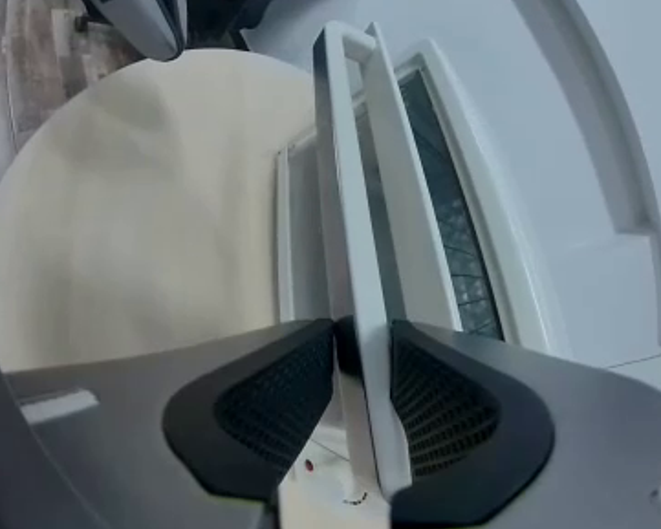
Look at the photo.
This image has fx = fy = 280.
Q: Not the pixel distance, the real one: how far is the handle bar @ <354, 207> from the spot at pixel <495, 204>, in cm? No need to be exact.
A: Estimated: 11 centimetres.
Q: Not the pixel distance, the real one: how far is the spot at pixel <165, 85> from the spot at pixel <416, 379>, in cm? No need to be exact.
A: Estimated: 39 centimetres.
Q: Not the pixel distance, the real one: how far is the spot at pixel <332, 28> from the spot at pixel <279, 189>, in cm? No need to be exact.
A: Estimated: 23 centimetres.
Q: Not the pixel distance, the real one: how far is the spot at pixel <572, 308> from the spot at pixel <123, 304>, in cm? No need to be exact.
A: Estimated: 146 centimetres.
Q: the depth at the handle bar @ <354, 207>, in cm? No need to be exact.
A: It's 12 centimetres away.
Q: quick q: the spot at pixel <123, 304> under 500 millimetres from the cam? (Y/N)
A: Y
